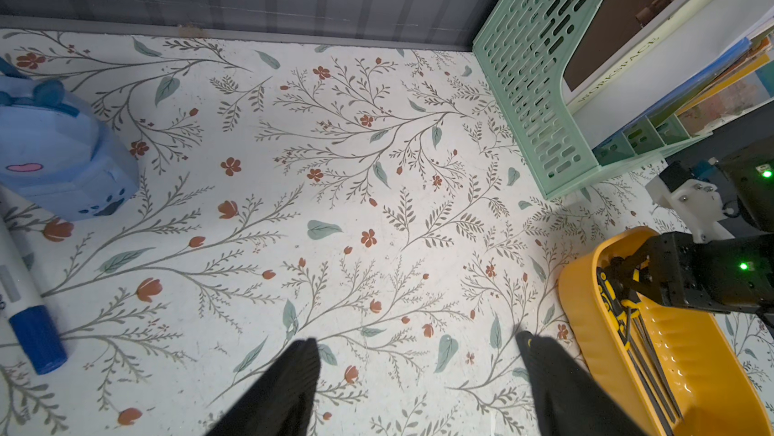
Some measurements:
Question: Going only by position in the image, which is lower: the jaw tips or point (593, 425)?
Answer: Point (593, 425)

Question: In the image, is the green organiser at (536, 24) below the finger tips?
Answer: No

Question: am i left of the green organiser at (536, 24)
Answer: Yes

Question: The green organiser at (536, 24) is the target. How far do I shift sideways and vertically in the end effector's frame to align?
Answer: 0.144 m to the right; 0.077 m up

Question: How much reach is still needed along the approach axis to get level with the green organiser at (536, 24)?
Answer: Approx. 0.351 m

